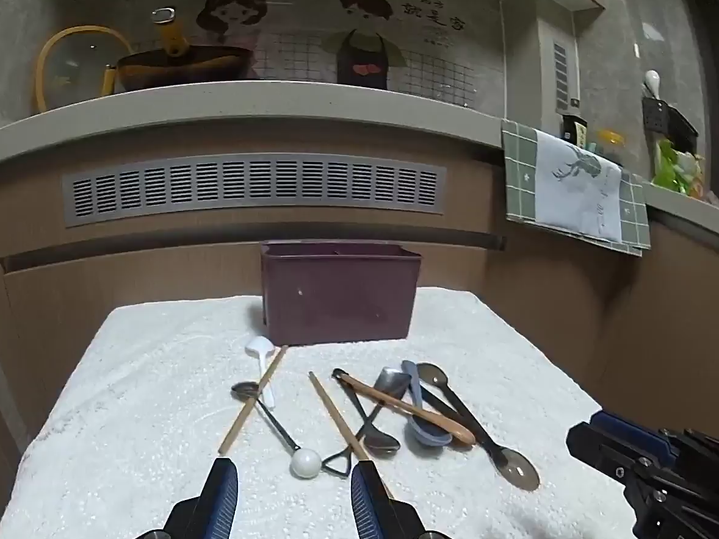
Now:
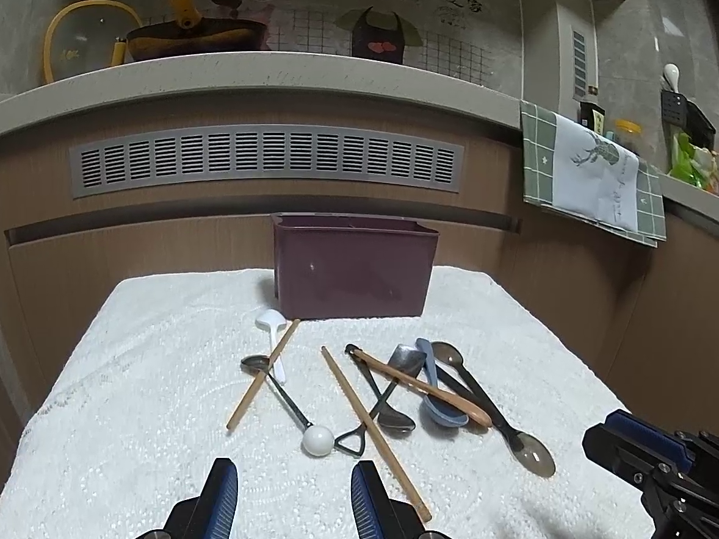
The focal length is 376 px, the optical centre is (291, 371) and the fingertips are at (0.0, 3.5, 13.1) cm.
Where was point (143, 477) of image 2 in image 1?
[139, 500]
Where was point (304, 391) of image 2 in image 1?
[293, 415]
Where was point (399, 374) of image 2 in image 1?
[384, 396]
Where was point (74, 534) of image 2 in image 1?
out of view
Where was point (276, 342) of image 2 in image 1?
[265, 369]
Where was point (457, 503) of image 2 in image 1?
[442, 518]
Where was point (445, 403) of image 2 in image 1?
[429, 423]
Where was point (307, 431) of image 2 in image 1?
[296, 454]
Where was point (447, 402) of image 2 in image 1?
[431, 422]
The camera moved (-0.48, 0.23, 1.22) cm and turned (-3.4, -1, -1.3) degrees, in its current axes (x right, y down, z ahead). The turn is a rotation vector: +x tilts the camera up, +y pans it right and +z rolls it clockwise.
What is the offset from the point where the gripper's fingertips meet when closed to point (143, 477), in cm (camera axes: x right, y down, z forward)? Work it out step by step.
Same point in image 1: (139, 500)
Lens distortion: too large to triangulate
Estimated depth ~ 23.5 cm
Right of the camera ~ -10.1 cm
Down from the camera ~ 7.2 cm
Offset = (right, down, depth) - fingertips = (-10.1, 7.2, 23.5) - (0.0, 3.5, 13.1) = (-10.1, 3.7, 10.4) cm
Would the fingertips close on that exact spot? no
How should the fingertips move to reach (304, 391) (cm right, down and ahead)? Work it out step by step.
Same point in image 1: (293, 415)
Lens distortion: small
With the camera's turn undone = (293, 415) rotated by (3.4, 1, 1.3) degrees = (299, 393)
Parallax in x = 299 - 304 = -5 px, too small to triangulate
Estimated depth ~ 31.9 cm
Right of the camera = (x - centre x) * depth / focal length = (304 - 291) * 31.9 / 376 = 1.1 cm
Down from the camera = (y - centre y) * depth / focal length = (391 - 371) * 31.9 / 376 = 1.7 cm
Offset = (right, down, depth) - fingertips = (1.1, 1.7, 31.9) - (0.0, 3.5, 13.1) = (1.1, -1.8, 18.8) cm
Would the fingertips close on that exact spot? no
